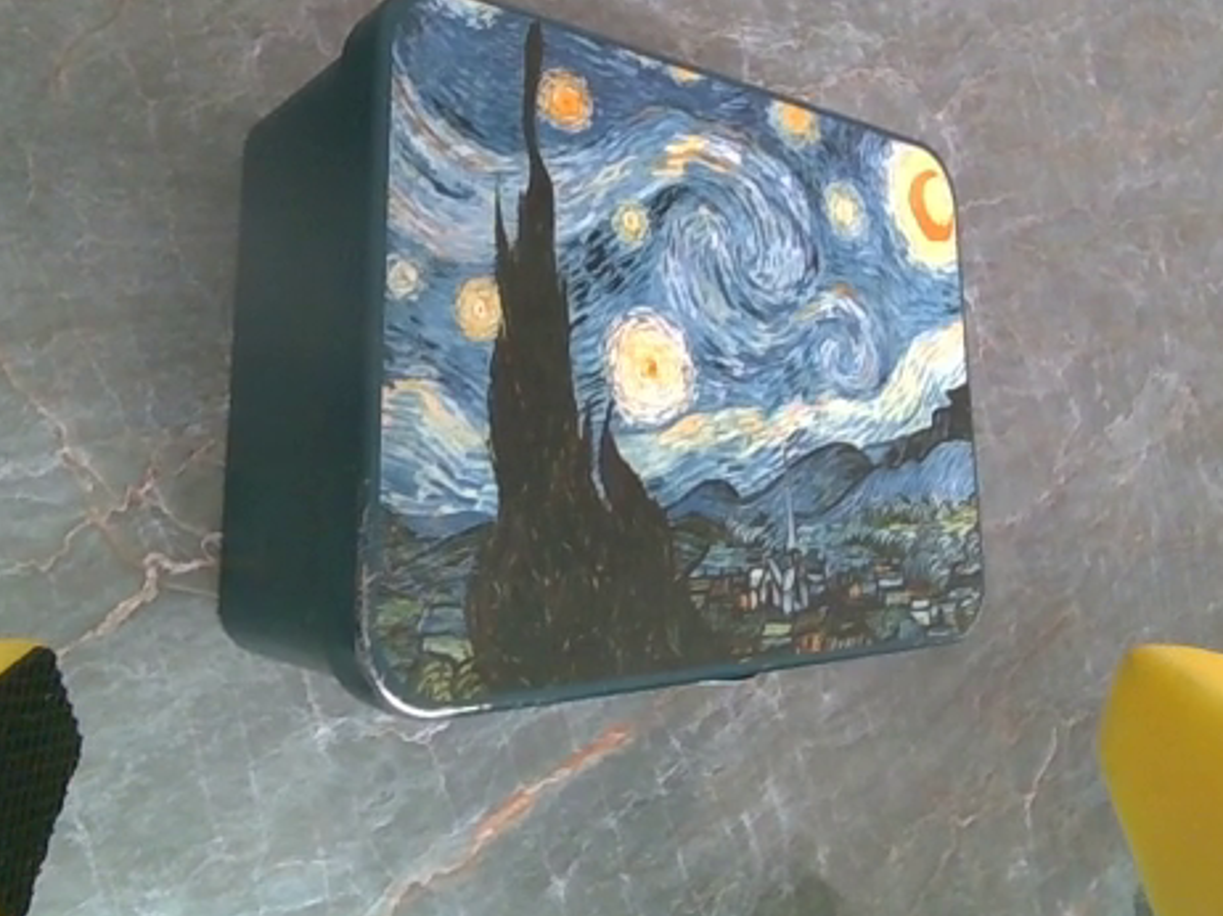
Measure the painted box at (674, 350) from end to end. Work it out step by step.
Physical size: about 18.1 cm
Edge pixels: (234, 350), (964, 350)
Size in the image = 964 - 234 = 730 px
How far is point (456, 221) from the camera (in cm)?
18.4
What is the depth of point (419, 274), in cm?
17.8
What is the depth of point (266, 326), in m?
0.212
